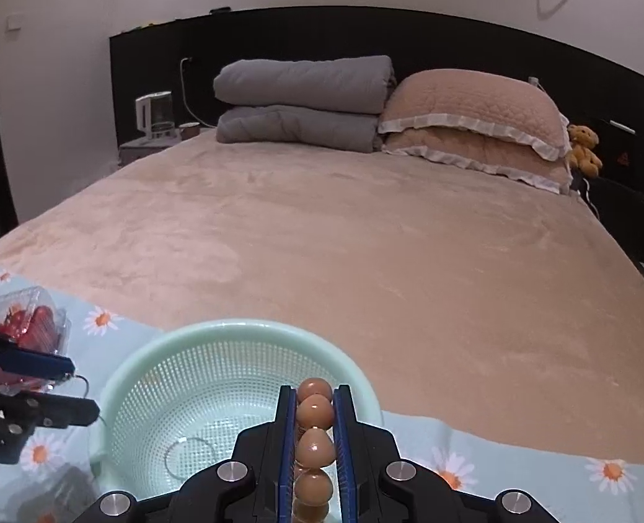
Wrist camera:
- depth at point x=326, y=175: 3.2 ft.
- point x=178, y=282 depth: 1.6 ft.
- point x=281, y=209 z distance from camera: 2.5 ft.
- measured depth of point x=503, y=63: 4.3 ft.
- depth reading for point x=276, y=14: 4.9 ft.
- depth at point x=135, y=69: 6.0 ft.
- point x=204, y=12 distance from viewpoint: 5.3 ft.
